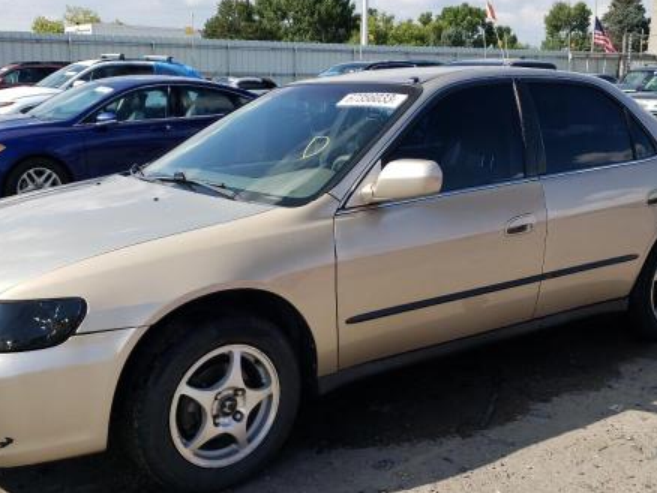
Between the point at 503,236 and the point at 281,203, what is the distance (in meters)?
1.15

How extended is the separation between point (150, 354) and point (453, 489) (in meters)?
1.33

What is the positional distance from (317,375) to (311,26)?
6307 cm

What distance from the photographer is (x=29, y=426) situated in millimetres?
2797

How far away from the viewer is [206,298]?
315cm

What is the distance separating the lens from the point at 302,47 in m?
33.8

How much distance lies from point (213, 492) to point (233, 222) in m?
1.08

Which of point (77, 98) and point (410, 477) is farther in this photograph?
point (77, 98)

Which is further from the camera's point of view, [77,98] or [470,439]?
[77,98]

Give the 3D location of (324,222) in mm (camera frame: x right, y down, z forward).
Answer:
(-16, -99, 3430)

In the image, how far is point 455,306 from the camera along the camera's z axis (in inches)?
153

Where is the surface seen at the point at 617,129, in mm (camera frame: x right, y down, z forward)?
(1626, -658, 4730)

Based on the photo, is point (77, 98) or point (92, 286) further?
point (77, 98)

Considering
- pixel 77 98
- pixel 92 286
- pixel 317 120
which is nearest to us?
pixel 92 286

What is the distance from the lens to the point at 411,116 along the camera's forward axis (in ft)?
12.6

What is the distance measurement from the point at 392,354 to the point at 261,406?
2.33ft

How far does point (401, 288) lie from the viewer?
3638mm

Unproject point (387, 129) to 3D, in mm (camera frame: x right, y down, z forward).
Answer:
(267, -527, 3758)

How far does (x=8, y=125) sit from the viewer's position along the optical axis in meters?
8.67

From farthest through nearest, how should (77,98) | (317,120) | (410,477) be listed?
(77,98)
(317,120)
(410,477)

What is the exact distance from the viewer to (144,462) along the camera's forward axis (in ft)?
9.96

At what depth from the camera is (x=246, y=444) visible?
331 centimetres

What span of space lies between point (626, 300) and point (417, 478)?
6.74ft
